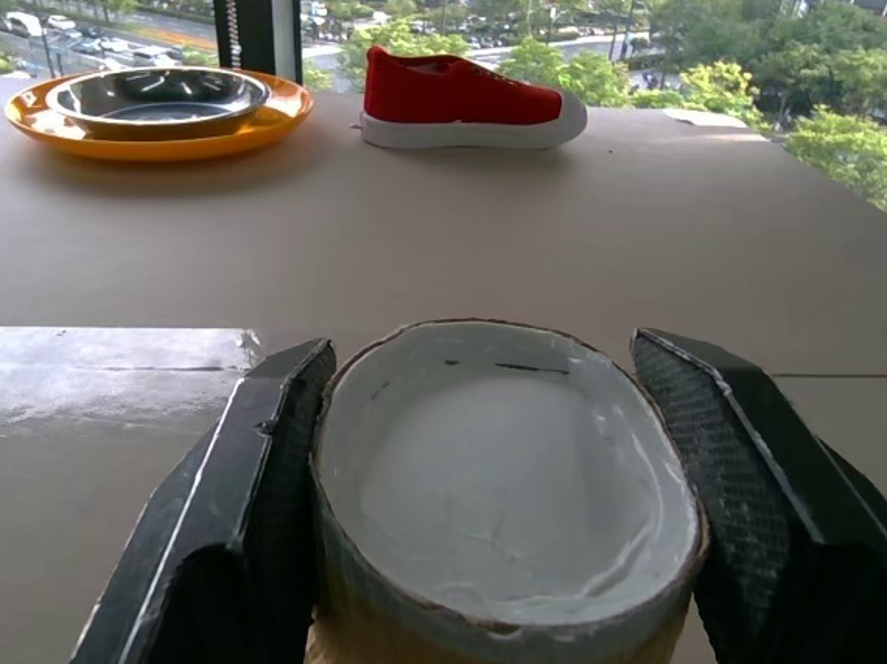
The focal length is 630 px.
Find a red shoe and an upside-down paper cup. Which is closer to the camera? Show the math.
Red shoe: at (469, 101), depth ≈ 46.6 cm
Upside-down paper cup: at (501, 485), depth ≈ 7.7 cm
Compare the depths: 7.7 < 46.6
Closer: upside-down paper cup
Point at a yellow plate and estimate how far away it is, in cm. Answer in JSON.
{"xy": [161, 148], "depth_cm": 37.7}
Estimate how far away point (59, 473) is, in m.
0.175
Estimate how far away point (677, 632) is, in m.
0.069
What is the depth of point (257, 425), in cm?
7.2
